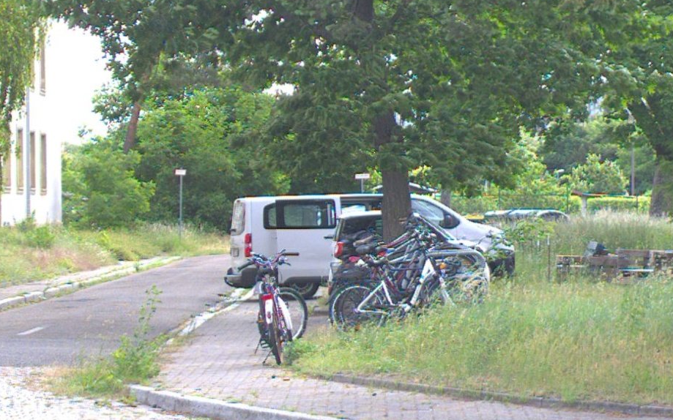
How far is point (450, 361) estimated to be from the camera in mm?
20917

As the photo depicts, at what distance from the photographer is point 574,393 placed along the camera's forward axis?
18.5 meters

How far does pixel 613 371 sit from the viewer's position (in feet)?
62.7

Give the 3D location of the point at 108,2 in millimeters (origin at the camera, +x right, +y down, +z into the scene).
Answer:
(-3122, -2835, 34606)

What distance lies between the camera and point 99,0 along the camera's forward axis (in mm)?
34390

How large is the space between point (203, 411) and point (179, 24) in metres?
15.4

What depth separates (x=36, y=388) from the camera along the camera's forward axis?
22010 mm

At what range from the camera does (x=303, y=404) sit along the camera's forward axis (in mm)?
19219

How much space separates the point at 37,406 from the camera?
2037 cm

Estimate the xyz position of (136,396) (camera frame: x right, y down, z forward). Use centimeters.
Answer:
(-169, 156, 2122)

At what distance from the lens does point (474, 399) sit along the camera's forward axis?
19.1m

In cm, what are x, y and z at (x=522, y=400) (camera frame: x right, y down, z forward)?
(139, 142, 1870)

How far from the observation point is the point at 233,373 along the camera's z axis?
77.4 ft
